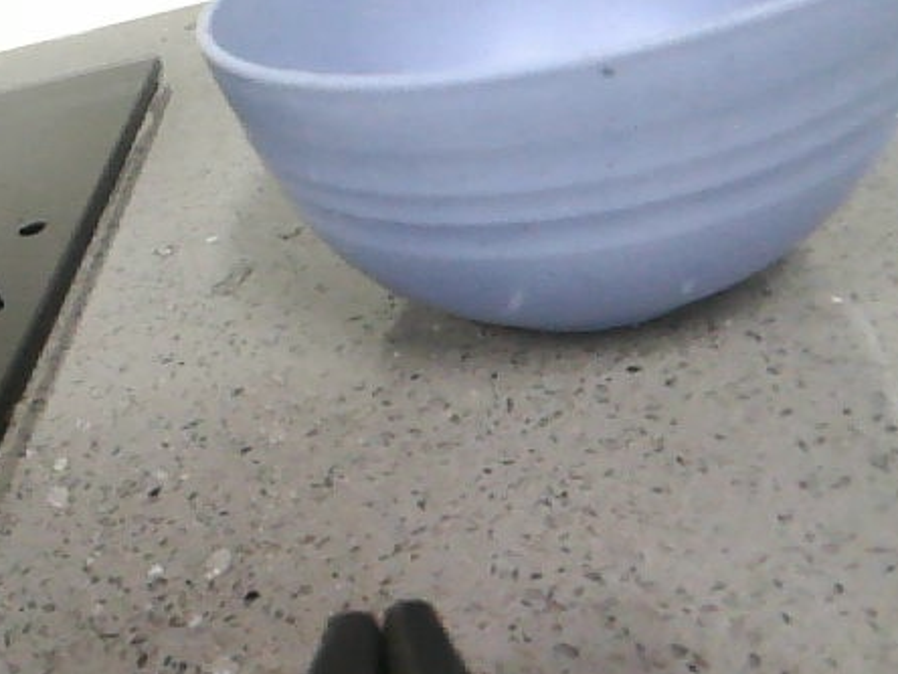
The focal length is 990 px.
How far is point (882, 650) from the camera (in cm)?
14.2
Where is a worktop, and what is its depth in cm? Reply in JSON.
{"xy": [543, 553], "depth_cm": 17.0}
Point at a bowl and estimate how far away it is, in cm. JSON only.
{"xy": [581, 130], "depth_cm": 14.7}
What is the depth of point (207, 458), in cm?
21.0
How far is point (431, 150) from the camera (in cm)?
15.7
